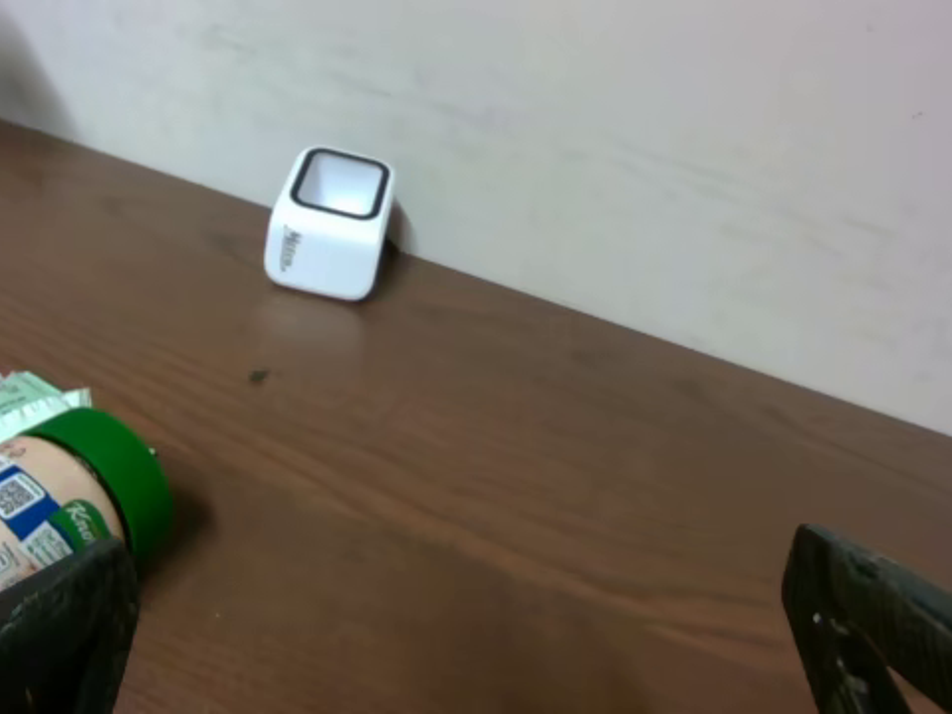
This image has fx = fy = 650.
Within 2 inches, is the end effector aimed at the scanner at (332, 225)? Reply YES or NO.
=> NO
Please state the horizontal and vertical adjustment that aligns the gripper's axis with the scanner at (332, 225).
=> 3.5 inches left / 1.5 inches down
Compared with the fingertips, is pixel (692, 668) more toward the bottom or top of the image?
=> bottom
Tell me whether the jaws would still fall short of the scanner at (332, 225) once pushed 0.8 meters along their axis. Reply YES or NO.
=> NO
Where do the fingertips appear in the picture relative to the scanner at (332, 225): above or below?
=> below
